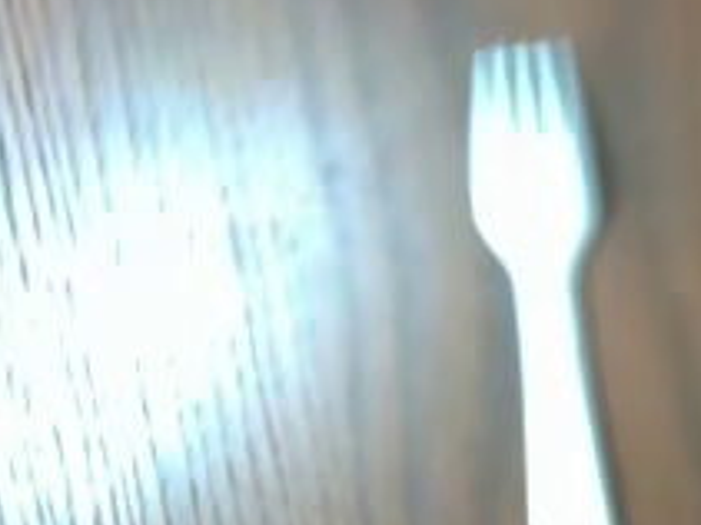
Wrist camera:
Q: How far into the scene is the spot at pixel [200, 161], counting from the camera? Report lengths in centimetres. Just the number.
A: 29.4
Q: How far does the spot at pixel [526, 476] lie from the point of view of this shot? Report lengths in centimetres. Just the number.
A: 28.7
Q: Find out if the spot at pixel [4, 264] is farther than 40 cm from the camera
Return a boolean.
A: False
